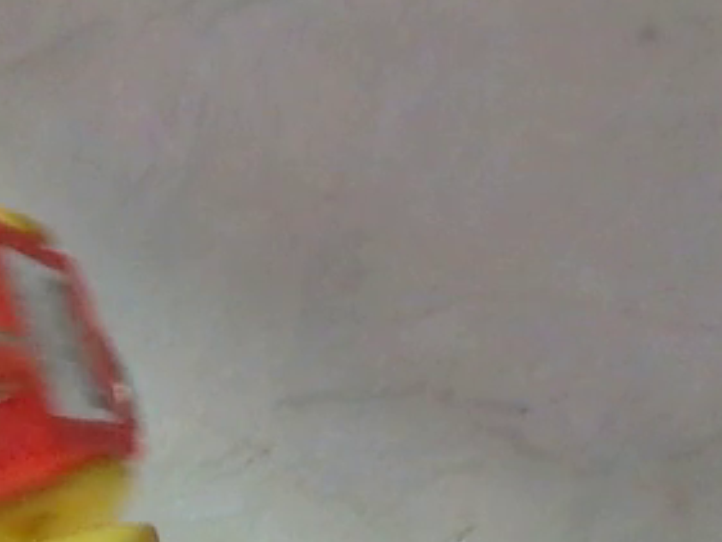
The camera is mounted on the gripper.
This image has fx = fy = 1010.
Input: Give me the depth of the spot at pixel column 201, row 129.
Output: Approx. 46.4 centimeters
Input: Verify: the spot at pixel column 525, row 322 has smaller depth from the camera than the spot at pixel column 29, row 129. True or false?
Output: True
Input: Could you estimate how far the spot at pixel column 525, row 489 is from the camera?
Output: Approx. 32.5 centimeters
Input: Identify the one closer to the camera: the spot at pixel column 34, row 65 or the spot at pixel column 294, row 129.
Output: The spot at pixel column 294, row 129
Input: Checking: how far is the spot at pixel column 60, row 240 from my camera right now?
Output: Approx. 49.2 centimeters
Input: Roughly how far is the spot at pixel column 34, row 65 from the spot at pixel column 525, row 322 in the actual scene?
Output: Approx. 33.9 centimeters
